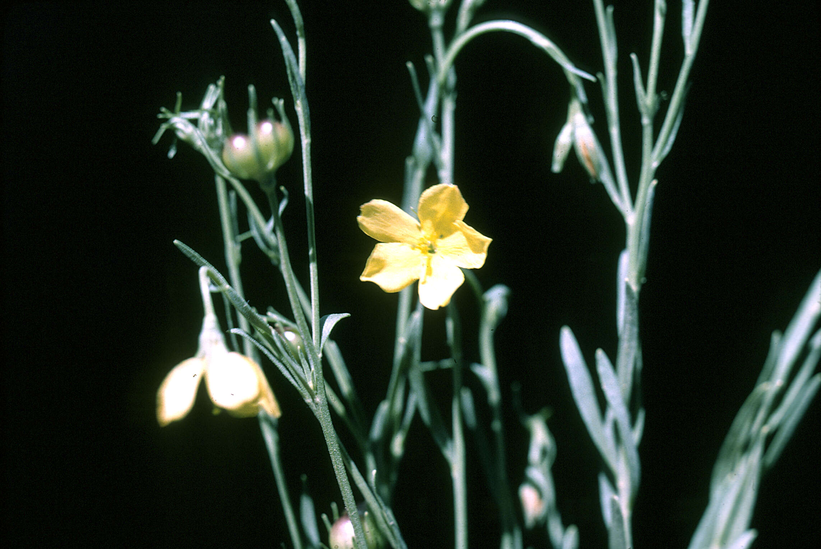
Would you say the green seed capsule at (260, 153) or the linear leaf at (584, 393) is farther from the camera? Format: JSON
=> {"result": "linear leaf"}
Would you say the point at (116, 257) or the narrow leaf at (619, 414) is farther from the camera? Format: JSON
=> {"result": "point at (116, 257)"}
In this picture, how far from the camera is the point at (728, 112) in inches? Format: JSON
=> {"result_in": 6.6}
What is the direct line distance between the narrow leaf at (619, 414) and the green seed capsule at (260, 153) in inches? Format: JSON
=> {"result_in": 2.4}
